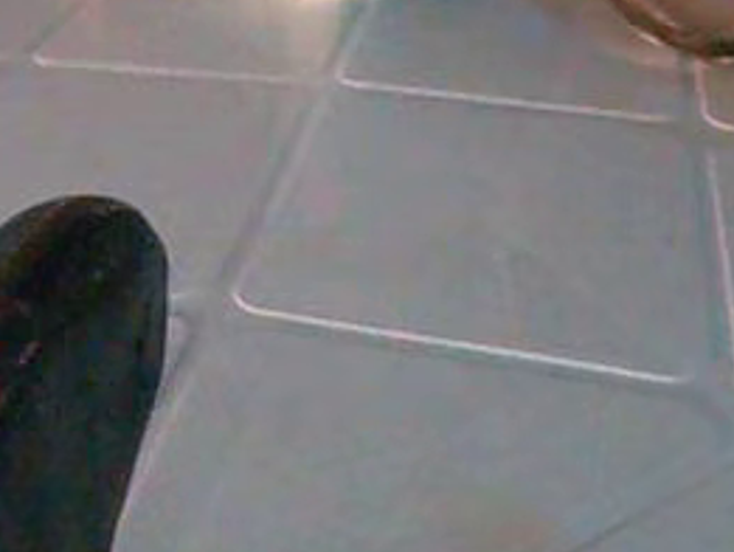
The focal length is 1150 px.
(1) What depth does the camera see the surface at <229, 29> at?
A: 24.6 cm
B: 36.9 cm
Solution: B
(2) camera to the surface at <625, 263> distance pls
A: 24.5 cm
B: 212.9 cm
C: 103.6 cm
D: 50.4 cm
Solution: A
(3) quick check: the surface at <704, 136> or the surface at <74, 232> closer to cam?
A: the surface at <704, 136>
B: the surface at <74, 232>
Solution: B
